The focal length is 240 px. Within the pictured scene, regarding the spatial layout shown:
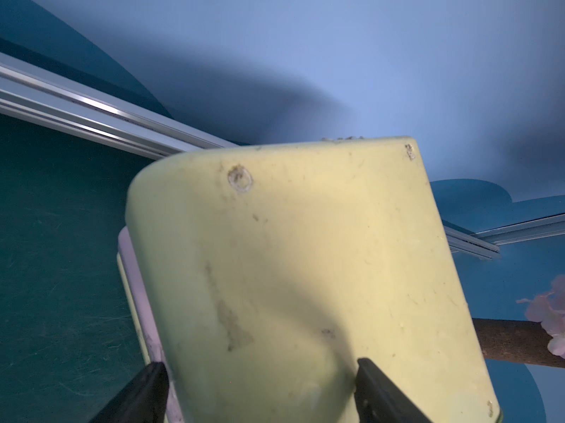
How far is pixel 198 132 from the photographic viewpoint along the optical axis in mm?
226

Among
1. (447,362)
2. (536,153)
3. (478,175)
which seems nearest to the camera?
(447,362)

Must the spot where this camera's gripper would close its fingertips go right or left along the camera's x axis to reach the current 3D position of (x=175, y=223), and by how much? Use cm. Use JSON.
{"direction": "left", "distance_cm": 2.6}

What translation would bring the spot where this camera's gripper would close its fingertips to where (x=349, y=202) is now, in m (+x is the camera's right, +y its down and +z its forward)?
(0.040, -0.056, 0.025)

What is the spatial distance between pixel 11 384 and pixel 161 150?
221mm

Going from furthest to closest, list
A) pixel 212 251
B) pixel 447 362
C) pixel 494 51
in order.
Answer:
pixel 494 51 > pixel 447 362 > pixel 212 251

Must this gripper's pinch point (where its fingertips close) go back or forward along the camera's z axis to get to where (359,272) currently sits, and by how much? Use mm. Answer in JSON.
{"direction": "forward", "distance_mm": 18}

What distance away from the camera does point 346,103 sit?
265 millimetres

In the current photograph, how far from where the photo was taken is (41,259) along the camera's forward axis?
0.20 meters

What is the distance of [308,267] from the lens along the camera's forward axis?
0.311 feet

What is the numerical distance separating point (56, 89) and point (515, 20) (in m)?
0.35

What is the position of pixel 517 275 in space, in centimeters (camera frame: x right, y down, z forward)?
(58.0, 15.1, 64.6)

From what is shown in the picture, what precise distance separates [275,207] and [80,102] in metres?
0.20

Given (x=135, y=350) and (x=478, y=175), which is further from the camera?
(x=478, y=175)

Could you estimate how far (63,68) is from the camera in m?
0.20

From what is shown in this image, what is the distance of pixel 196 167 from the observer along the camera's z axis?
78 millimetres

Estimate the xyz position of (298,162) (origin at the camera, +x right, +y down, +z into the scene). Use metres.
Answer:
(0.006, -0.020, 0.104)

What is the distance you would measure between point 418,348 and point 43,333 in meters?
0.29

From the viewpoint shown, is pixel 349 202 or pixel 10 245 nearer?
pixel 349 202

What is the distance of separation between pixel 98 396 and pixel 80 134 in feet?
0.73

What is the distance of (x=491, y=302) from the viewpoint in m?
0.67

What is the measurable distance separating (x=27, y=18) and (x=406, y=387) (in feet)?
1.12

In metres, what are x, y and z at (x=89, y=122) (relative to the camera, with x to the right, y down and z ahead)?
(-0.154, -0.067, 0.176)

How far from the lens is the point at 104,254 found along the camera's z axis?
0.23m

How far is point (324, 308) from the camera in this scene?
0.10m

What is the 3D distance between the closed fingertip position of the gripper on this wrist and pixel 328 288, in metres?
0.04
